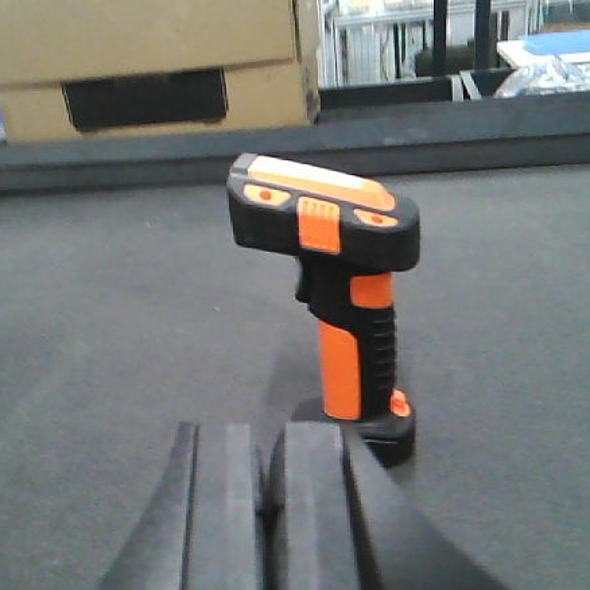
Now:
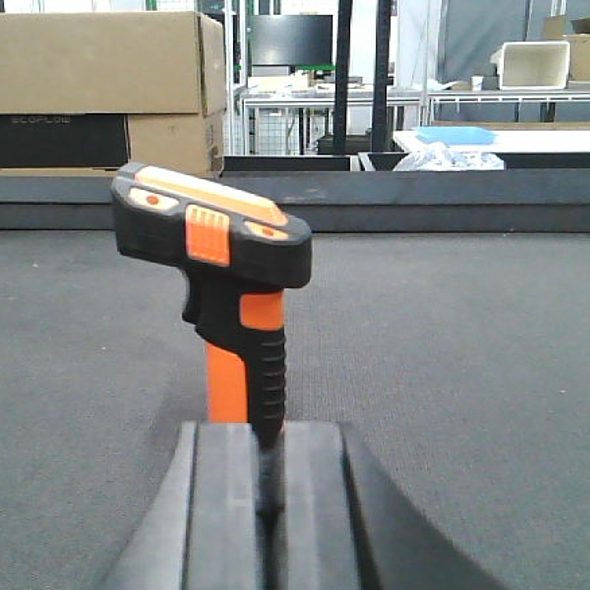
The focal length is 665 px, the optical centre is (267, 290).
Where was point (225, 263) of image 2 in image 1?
[336, 251]
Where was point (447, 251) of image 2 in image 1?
[560, 187]
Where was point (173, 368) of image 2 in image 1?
[283, 328]
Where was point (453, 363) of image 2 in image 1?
[565, 315]
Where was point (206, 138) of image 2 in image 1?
[302, 81]
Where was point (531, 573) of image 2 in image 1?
out of view
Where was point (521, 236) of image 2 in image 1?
out of view
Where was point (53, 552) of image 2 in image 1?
hidden
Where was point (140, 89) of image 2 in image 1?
[234, 39]
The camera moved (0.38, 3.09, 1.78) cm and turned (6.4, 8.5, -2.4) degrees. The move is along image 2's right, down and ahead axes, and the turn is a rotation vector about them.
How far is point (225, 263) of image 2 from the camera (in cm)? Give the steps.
In image 1: (336, 251)
Lens distortion: small
Without the rotation = (336, 251) rotated by (-6.4, -8.5, 2.4) degrees = (237, 326)
Parallax in y = 326 − 263 = 63 px
Pixels from centre = 326 − 290 = 36 px
Depth = (focal length × move down − pixels from centre × move ahead) / parallax = (665 × 3.09 − 36 × 1.78) / 63 = (2054.85 − 64.08) / 63 = 1990.77 / 63 = 31.6 cm
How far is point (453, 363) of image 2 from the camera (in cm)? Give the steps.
In image 1: (565, 315)
Lens distortion: small
Without the rotation = (565, 315) rotated by (-6.4, -8.5, 2.4) degrees = (453, 397)
Parallax in y = 397 − 363 = 34 px
Pixels from centre = 397 − 290 = 107 px
Depth = (focal length × move down − pixels from centre × move ahead) / parallax = (665 × 3.09 − 107 × 1.78) / 34 = (2054.85 − 190.46) / 34 = 1864.39 / 34 = 54.8 cm
